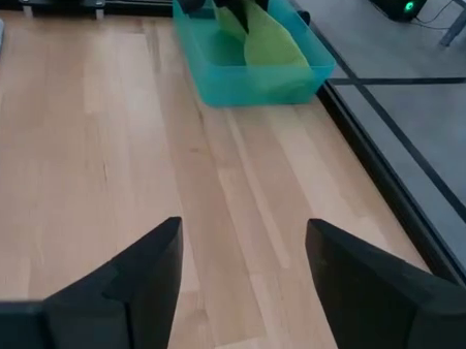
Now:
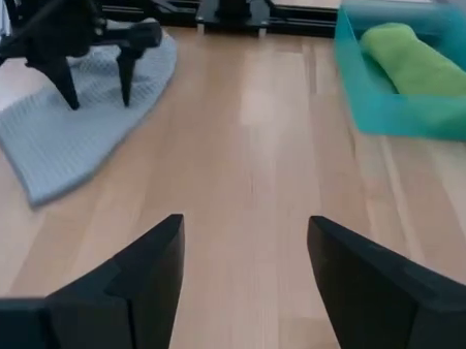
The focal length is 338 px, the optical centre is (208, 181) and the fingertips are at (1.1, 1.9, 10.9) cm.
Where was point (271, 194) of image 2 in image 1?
[126, 179]
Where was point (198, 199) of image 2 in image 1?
[47, 192]
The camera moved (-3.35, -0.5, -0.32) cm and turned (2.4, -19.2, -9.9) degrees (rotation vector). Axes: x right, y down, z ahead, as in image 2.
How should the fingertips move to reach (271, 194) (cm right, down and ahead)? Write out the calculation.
Same point in image 1: (126, 179)
Lens distortion: small
With the camera's turn undone = (126, 179) rotated by (-2.4, 19.2, 9.9) degrees = (241, 189)
Disparity in x = 241 - 271 = -30 px
Pixels from centre = 241 - 208 = 33 px
Depth = (focal length × move right - pixels from centre × move ahead) / disparity = (338 × (-3.35) - 33 × (-0.32)) / (-30) = (-1132.3 - (-10.56)) / (-30) = -1121.74 / (-30) = 37.4 cm
Right of the camera = (x - centre x) × depth / focal length = (271 - 208) × 37.4 / 338 = 7.0 cm
Down from the camera = (y - centre y) × depth / focal length = (194 - 181) × 37.4 / 338 = 1.4 cm
Offset = (right, down, depth) - fingertips = (7.0, 1.4, 37.4) - (1.1, 1.9, 10.9) = (5.9, -0.5, 26.5) cm
Between the fingers? no
